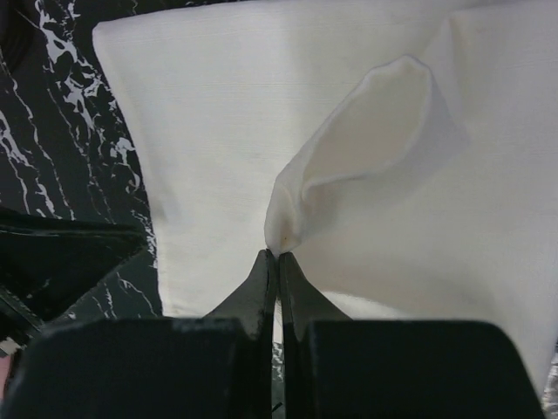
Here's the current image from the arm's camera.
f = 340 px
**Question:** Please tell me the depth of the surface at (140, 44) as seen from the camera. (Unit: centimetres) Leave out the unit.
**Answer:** 21.8

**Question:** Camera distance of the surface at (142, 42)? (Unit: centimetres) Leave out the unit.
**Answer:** 21.7

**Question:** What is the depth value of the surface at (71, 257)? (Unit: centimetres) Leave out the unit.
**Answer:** 21.7

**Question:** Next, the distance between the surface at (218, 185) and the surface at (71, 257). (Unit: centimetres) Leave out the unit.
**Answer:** 10.5

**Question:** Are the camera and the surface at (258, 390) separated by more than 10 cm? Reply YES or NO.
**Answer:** NO

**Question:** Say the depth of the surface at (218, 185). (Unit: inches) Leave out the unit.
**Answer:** 9.6

